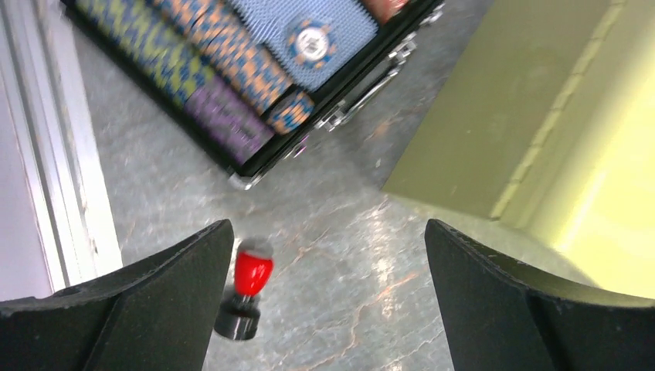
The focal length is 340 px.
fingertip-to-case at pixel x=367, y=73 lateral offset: Right: 3 cm
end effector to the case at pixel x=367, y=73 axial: 19 cm
